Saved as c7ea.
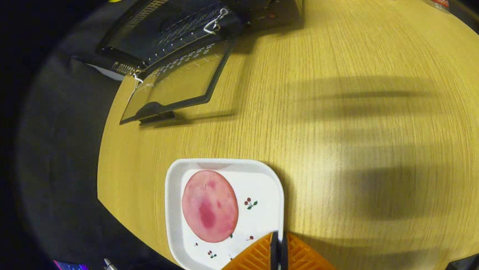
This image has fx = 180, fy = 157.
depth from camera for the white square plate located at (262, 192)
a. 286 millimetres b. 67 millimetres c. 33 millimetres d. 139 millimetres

d

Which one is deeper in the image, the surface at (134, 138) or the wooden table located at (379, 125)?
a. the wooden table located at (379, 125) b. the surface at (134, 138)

b

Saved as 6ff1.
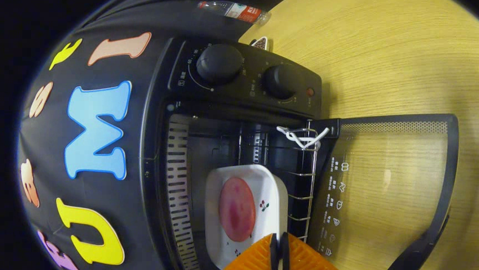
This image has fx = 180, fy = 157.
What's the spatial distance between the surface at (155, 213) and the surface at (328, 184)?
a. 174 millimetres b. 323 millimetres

a

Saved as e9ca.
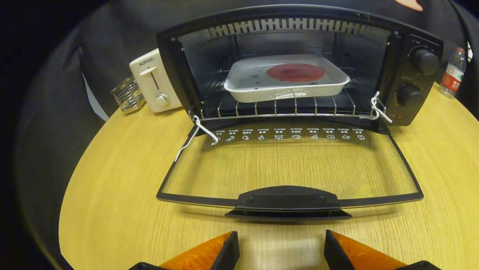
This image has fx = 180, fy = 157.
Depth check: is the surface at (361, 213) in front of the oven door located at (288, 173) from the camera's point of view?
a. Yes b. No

a

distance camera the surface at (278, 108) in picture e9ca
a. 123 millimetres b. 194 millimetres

b

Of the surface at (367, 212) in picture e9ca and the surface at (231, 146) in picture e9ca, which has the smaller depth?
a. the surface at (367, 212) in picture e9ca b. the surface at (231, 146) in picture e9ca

a

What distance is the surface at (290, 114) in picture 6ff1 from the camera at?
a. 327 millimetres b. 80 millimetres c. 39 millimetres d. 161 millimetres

d

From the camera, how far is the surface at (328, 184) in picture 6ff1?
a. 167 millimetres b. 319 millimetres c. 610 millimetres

a

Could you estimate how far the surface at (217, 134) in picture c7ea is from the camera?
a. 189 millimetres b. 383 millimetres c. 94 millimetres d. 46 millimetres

a

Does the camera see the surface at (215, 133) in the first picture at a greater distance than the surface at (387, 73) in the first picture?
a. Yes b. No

a

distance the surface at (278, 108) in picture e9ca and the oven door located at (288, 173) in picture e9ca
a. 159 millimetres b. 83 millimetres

b

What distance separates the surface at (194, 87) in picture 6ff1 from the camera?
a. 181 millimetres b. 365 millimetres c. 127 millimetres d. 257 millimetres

c

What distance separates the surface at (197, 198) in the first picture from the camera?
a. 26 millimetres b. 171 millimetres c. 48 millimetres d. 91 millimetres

b

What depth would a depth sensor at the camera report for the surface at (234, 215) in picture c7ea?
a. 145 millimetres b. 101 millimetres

a

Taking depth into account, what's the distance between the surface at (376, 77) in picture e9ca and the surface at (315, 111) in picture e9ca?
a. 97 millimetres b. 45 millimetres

a

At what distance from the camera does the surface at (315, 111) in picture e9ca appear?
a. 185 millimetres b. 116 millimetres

a

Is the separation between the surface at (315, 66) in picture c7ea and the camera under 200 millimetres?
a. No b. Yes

b

